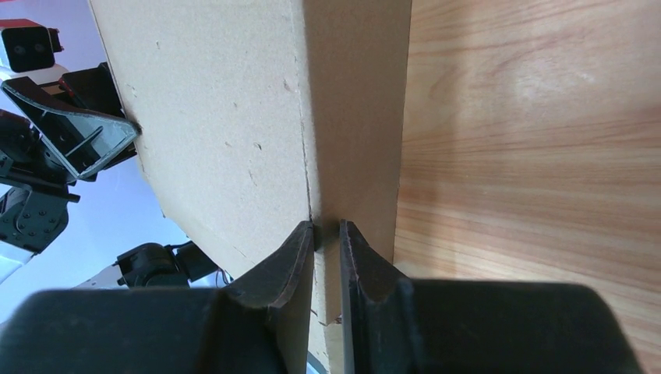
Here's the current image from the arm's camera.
(1) Work out how far the box at (217, 102) is from the camera's viewpoint.
[a] 6.5 in [b] 3.3 in [c] 1.7 in
Solution: [a]
(2) Find the distance between the spot at pixel (103, 273) and the camera.
[a] 42.0 in [b] 4.5 in [c] 9.5 in [d] 20.0 in
Solution: [d]
(3) Find the distance between the spot at pixel (288, 351) and the camera.
[a] 7.3 in [b] 2.6 in [c] 4.3 in
Solution: [b]
(4) what's the gap in depth from the spot at pixel (619, 311) to the spot at pixel (245, 255)
[a] 4.2 in [b] 2.1 in [c] 0.6 in [d] 1.1 in
Solution: [a]
(5) Is distance camera to the spot at pixel (424, 266) smaller than 10 in?
[a] No [b] Yes
Solution: [b]
(6) From the camera's point of view, which is nearer: the spot at pixel (19, 56) or the spot at pixel (377, 109)?
[a] the spot at pixel (19, 56) [b] the spot at pixel (377, 109)
Solution: [b]
(7) Distance of the spot at pixel (377, 109) relative to the box at (217, 102)?
[a] 3.1 in [b] 1.7 in
Solution: [a]
